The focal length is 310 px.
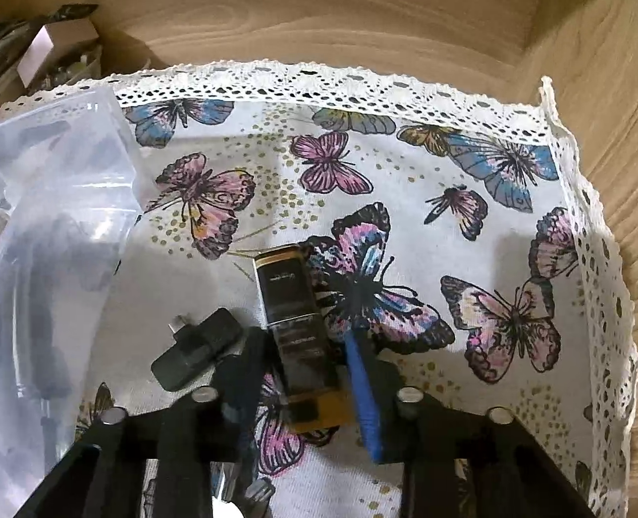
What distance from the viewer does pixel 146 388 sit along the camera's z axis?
10.9cm

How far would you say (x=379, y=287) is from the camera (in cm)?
13.7

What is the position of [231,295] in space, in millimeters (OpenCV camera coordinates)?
(-40, 16, 134)

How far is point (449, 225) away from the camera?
0.154 meters

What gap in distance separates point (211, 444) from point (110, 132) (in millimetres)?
135

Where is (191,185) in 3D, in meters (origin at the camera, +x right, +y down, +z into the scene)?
(-0.073, -0.043, 0.162)

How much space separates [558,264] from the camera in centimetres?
14.1

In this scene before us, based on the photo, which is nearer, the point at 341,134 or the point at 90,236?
the point at 90,236

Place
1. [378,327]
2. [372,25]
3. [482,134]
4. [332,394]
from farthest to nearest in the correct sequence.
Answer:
[372,25] > [482,134] > [378,327] > [332,394]

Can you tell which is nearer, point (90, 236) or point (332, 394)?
point (332, 394)

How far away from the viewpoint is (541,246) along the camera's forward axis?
14.9 centimetres

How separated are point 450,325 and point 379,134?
12.6 cm

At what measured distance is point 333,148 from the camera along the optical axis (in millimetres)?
178

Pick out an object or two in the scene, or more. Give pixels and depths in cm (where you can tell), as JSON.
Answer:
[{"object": "small black adapter", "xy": [198, 349], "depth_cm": 11.9}, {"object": "cloth", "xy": [461, 173], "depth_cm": 17.2}, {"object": "bin", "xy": [40, 242]}]

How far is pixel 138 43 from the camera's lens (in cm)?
22.4

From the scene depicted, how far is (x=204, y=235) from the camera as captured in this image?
148 millimetres

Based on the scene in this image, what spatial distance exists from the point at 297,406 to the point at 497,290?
111 millimetres

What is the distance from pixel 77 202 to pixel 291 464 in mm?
199
